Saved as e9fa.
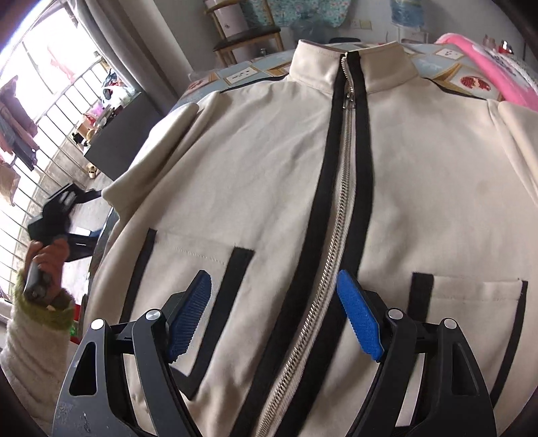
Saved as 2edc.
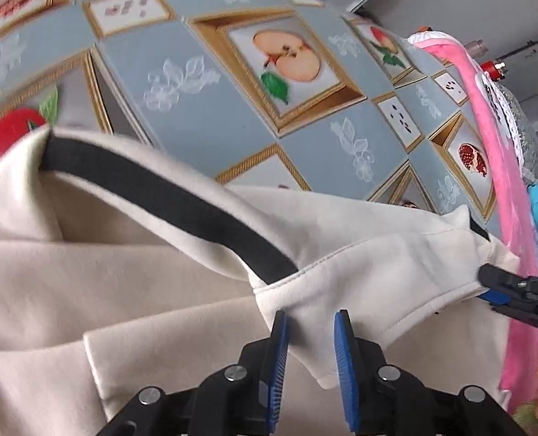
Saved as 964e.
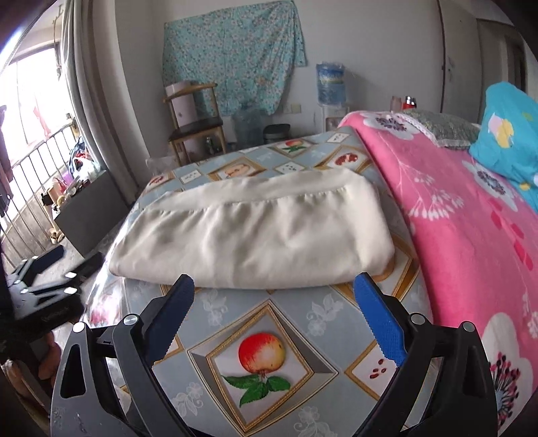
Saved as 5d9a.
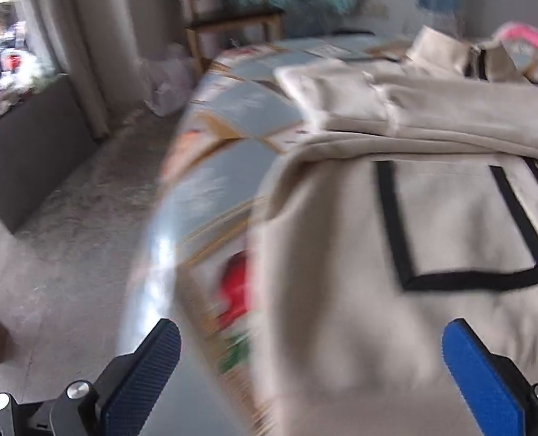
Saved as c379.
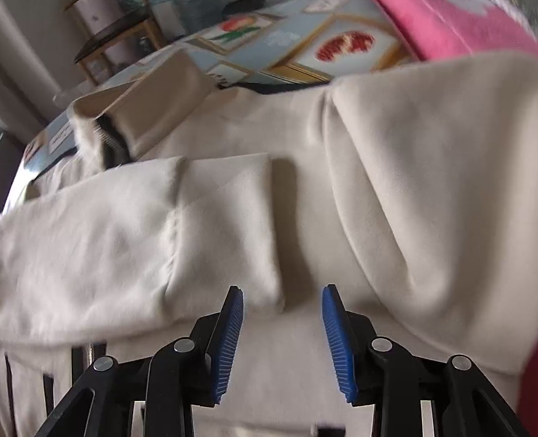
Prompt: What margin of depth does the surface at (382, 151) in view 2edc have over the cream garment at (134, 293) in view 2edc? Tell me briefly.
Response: Something like 14.0 cm.

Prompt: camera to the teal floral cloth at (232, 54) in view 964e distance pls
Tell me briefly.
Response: 138.3 cm, roughly.

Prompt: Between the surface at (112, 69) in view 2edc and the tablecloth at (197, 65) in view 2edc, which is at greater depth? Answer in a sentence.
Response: I think the tablecloth at (197, 65) in view 2edc.

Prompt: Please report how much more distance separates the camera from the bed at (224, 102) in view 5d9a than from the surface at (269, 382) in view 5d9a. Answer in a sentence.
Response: Depth difference is 24.2 cm.

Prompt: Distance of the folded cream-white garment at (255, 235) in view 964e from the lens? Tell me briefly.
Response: Looks like 32.8 cm.

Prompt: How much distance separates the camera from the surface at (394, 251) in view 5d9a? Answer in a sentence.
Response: It's 18.4 cm away.

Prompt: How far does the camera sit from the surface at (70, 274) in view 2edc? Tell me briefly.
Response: 9.0 cm.

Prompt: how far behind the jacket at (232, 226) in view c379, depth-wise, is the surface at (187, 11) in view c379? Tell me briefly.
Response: 100.8 cm more distance.

